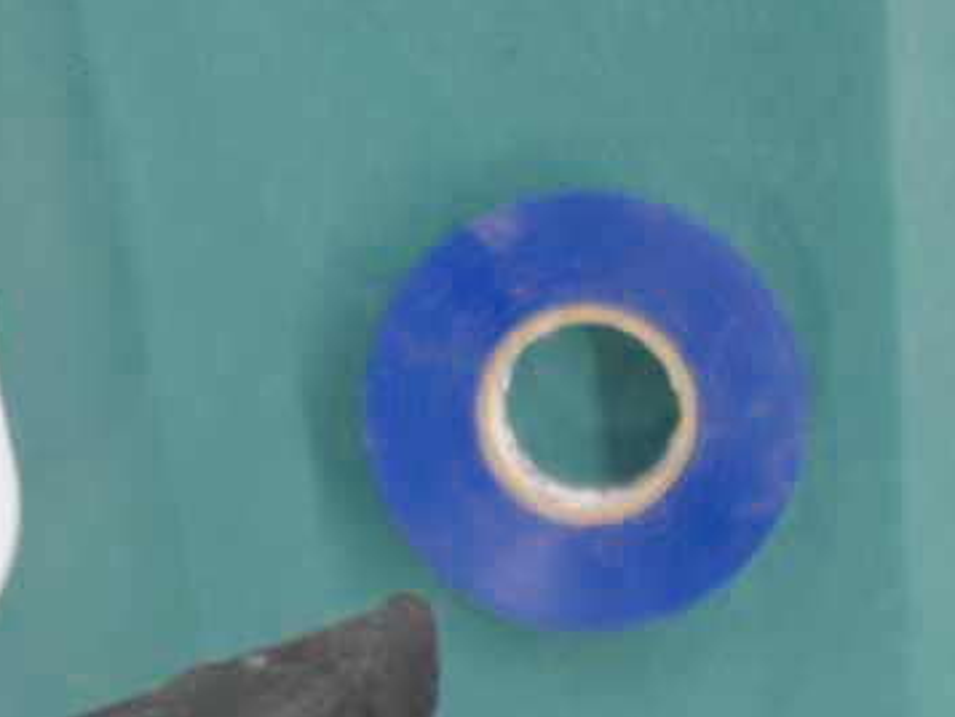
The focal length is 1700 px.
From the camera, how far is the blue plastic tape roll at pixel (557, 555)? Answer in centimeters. The blue plastic tape roll at pixel (557, 555) sits about 29.6 cm away.
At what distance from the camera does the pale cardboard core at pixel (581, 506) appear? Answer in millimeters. I'd say 298 mm.
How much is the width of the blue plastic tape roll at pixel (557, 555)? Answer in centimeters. I'd estimate 7.5 cm.
